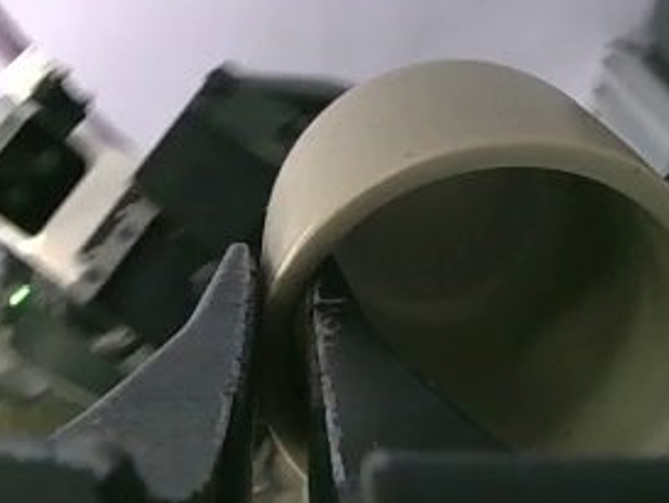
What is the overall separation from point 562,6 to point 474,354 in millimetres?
745

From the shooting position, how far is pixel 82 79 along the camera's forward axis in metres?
0.863

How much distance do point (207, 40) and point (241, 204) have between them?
0.524m

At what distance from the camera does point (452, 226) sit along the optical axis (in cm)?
17.6

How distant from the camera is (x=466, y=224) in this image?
17.6 cm

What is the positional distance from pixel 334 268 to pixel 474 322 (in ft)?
0.203

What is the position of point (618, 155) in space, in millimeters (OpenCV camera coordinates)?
(36, -12, 121)

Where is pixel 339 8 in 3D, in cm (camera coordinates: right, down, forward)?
(0.4, -21.8, 84.5)

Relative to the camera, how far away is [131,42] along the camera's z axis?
848 mm

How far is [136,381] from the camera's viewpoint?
87 mm

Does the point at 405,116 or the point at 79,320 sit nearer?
the point at 405,116

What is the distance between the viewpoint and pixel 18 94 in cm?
35.6

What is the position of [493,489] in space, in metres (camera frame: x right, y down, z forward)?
(0.006, 0.009, 0.040)

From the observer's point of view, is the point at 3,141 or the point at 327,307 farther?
the point at 3,141

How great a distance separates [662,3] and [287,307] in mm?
719

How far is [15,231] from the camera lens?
0.363 m

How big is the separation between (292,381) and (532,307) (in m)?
0.063

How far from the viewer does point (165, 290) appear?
377 mm

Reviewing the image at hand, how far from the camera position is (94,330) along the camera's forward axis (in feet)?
1.225

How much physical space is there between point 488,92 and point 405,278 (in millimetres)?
56

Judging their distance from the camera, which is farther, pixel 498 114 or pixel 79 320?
pixel 79 320
